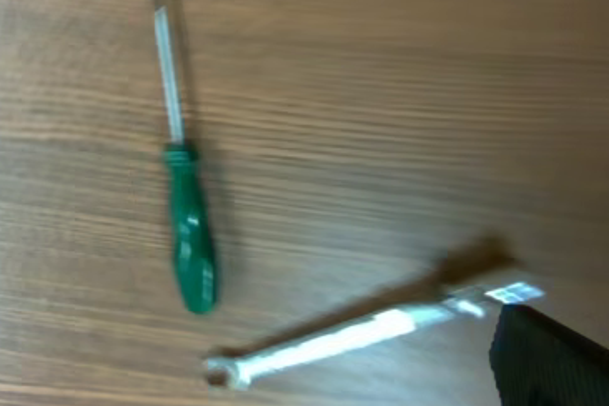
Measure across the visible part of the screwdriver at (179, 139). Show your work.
Real size ≈ 12.5 cm
Edges: (164, 5), (200, 314)
Apparent size = √((200 - 164)² + (314 - 5)²) = 311 px
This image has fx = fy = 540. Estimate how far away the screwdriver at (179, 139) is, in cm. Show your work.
Depth = focal length × real size / apparent size = 540 × 12.5 / 311 = 21.7 cm
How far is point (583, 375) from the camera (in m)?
0.071
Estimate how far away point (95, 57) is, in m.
0.208
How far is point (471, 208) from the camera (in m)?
0.227
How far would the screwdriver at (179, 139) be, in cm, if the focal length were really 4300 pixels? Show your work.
Depth = focal length × real size / apparent size = 4300 × 12.5 / 311 = 172.8 cm
